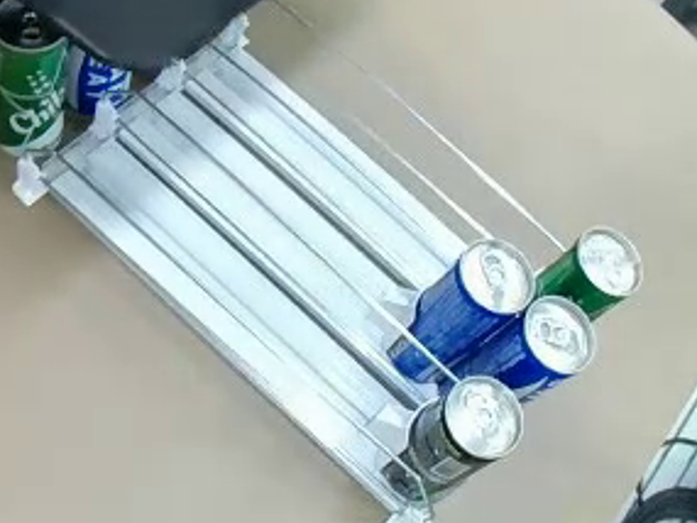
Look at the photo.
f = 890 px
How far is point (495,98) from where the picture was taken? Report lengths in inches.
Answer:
About 32.3 in from the camera.
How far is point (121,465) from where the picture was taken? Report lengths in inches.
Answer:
About 22.0 in from the camera.
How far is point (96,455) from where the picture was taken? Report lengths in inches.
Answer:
About 21.9 in from the camera.
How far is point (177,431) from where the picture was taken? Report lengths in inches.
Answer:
About 22.9 in from the camera.
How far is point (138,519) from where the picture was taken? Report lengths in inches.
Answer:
About 21.5 in from the camera.
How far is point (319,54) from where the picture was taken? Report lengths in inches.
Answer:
About 30.3 in from the camera.
